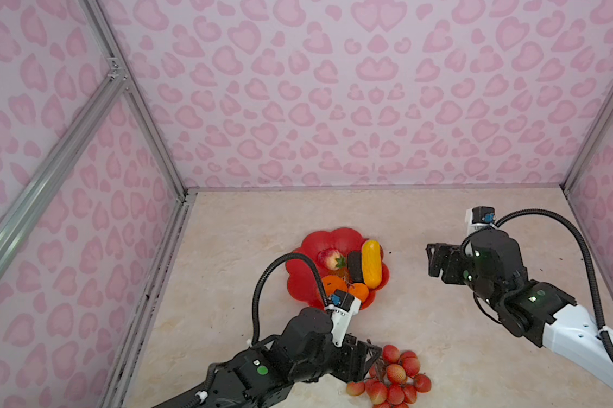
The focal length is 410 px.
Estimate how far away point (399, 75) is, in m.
1.000
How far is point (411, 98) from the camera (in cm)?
104.5
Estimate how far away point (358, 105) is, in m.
1.059
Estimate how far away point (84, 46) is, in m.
0.851
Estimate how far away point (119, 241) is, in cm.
98.1
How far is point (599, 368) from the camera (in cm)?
50.6
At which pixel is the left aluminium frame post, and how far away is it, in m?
(117, 62), 0.922 m
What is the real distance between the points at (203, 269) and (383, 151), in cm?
59.0
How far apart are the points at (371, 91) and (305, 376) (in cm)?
70.4
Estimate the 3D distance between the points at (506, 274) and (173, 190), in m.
1.017
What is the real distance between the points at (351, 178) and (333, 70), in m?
0.350
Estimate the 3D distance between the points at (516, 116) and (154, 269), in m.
1.063
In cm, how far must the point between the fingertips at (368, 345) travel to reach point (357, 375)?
9.6
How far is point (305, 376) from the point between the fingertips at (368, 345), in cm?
17.5
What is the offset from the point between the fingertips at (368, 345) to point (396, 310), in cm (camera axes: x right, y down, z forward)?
7.5, -2.7, 19.0
